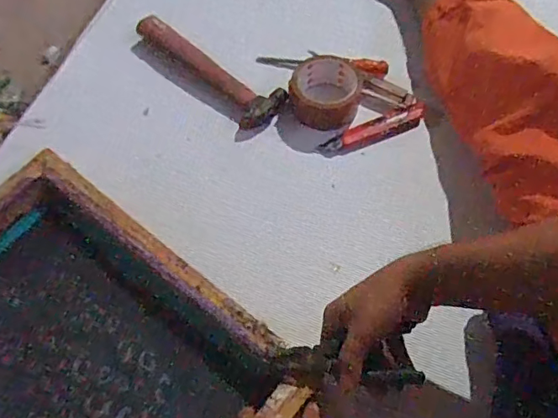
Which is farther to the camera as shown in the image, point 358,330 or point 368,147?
point 368,147

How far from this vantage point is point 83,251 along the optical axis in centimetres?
58.6

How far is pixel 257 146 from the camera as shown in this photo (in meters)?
0.677

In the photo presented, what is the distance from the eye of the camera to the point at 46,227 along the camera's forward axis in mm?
595

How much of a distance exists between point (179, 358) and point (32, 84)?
0.490 metres

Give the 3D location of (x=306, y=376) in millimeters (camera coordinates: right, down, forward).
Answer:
(28, 171, 509)

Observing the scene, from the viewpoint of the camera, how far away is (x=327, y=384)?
0.507 metres

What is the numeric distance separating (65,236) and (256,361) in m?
0.272

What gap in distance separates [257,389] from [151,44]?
0.520m

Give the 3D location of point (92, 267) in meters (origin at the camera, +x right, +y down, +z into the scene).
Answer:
(-0.217, 0.068, 0.582)

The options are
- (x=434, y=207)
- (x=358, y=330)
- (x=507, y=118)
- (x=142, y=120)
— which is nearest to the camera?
(x=358, y=330)

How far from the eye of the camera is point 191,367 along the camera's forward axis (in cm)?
53.7

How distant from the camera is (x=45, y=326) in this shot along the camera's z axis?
567 mm

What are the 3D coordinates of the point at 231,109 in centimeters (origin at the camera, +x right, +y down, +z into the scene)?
(-6.7, -14.1, 70.7)

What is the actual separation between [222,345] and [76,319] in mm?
175

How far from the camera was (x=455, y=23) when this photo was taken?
65.5 centimetres

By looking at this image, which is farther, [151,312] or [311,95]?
[311,95]

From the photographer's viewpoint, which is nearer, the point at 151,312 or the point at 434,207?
the point at 151,312

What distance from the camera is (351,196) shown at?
649mm

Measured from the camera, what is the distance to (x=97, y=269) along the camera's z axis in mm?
581

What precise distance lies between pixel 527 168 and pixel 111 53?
598 millimetres

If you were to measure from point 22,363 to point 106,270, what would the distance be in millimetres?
133

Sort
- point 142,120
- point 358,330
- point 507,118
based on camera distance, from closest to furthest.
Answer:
point 358,330, point 507,118, point 142,120
